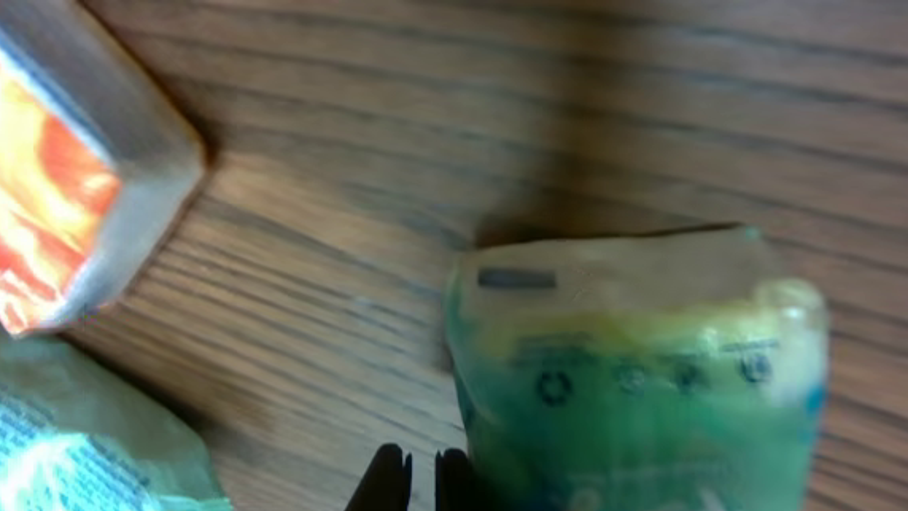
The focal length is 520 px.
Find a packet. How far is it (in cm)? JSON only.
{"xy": [640, 351], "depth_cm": 6.9}
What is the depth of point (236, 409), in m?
0.129
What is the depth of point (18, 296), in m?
0.097
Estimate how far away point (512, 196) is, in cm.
9.2
